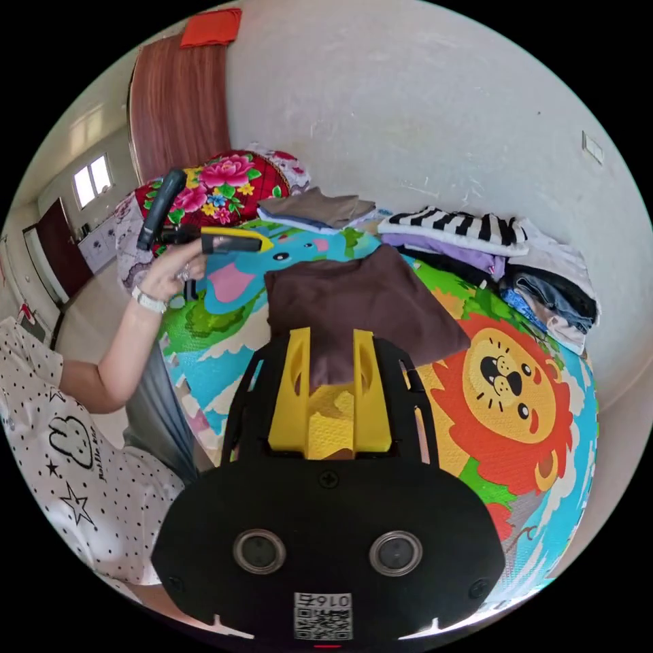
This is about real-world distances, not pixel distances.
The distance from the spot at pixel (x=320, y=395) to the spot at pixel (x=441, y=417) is 7 in.
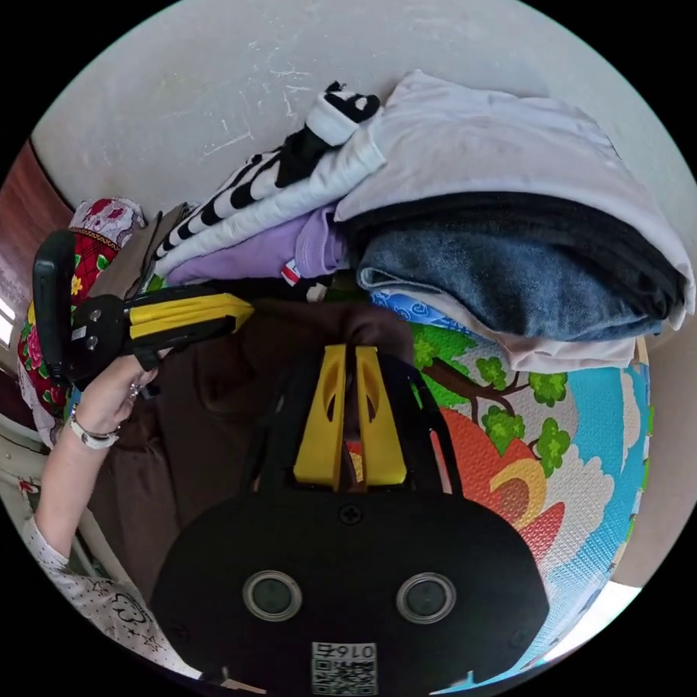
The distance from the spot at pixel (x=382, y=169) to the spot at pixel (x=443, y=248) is 3 in.
